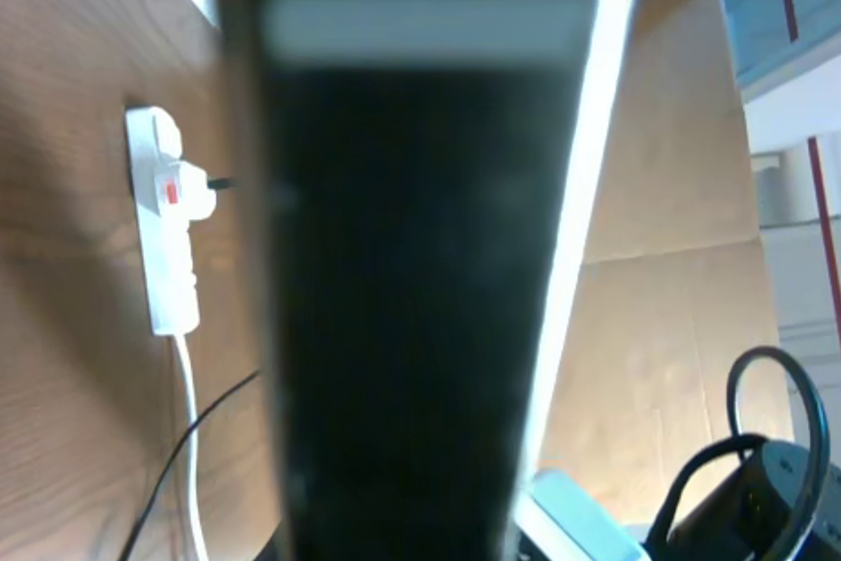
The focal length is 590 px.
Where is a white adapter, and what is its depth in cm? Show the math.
Pixel: (173, 193)
Opposite edges: (163, 108), (192, 330)
Size in pixels = √((192 − 163)² + (330 − 108)²) = 224 px
Actual size ≈ 21.0 cm
Depth = focal length × actual size / size in pixels = 590 × 21.0 / 224 = 55.3 cm
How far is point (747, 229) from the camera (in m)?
0.909
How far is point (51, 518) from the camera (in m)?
0.360
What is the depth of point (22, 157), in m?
0.381
